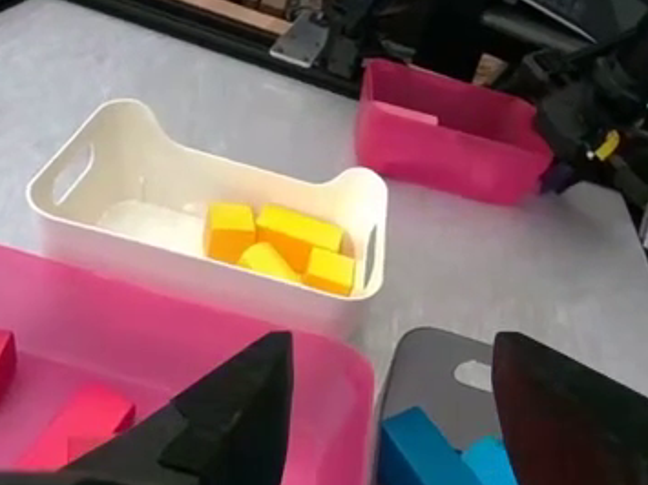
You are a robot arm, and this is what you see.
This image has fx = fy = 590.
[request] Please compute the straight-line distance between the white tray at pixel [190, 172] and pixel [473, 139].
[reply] 262 millimeters.
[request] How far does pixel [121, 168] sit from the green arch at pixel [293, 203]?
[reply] Not in the image.
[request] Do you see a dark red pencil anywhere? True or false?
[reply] False.
